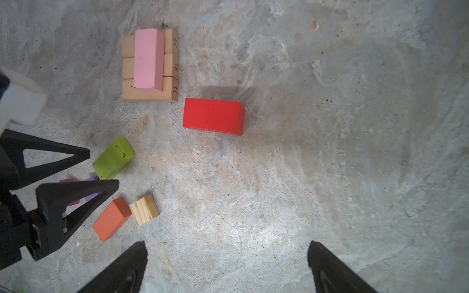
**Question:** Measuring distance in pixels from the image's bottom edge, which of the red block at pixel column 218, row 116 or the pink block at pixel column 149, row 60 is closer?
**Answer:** the red block

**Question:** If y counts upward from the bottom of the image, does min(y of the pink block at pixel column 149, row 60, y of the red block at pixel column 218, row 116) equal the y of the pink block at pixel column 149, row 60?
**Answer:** no

